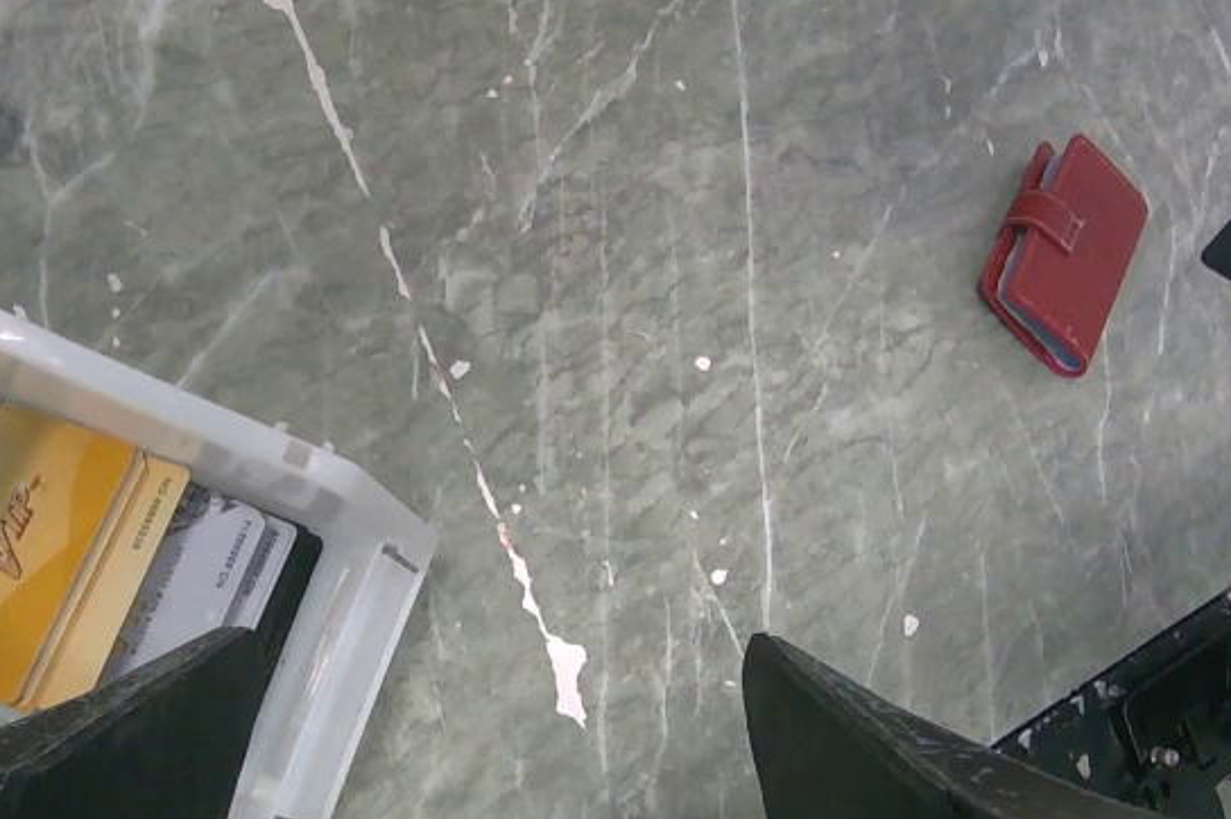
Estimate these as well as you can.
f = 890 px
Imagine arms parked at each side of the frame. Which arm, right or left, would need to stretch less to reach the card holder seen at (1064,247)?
Right
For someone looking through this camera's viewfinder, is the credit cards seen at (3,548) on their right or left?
Left
